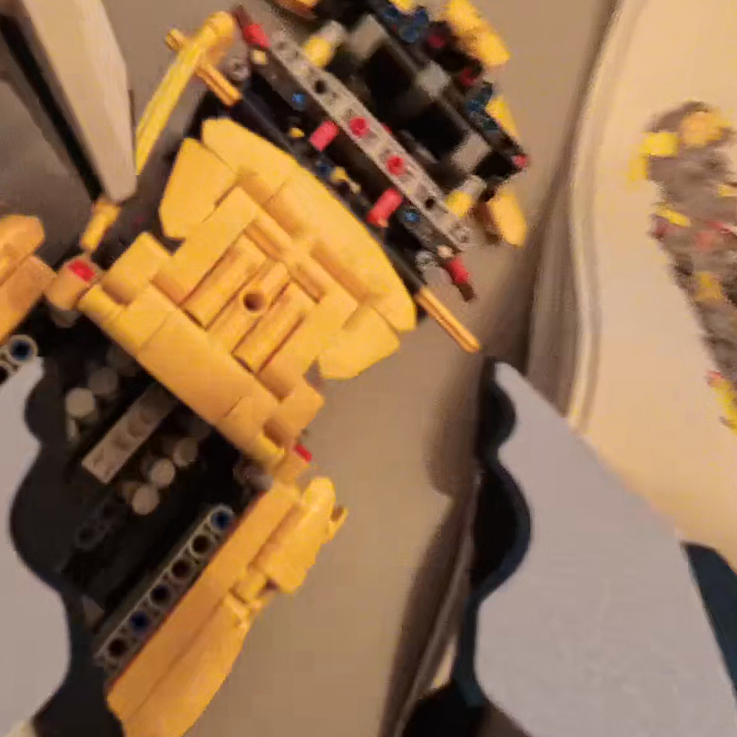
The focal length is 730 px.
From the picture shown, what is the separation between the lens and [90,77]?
139mm

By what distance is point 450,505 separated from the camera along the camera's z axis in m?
0.261

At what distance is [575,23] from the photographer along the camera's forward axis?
316 mm

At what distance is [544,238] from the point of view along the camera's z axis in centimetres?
29.6

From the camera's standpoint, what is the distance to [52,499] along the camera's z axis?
0.095 m

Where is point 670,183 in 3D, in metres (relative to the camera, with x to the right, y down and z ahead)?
(0.116, -0.070, 0.321)

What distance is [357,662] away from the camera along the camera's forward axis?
23.7 centimetres

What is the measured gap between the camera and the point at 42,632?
2.79 inches

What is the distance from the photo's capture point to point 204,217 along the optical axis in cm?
16.9

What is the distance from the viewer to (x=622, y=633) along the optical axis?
0.079 metres

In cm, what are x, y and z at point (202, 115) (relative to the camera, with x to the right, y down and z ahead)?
(-4.9, -6.9, 20.9)
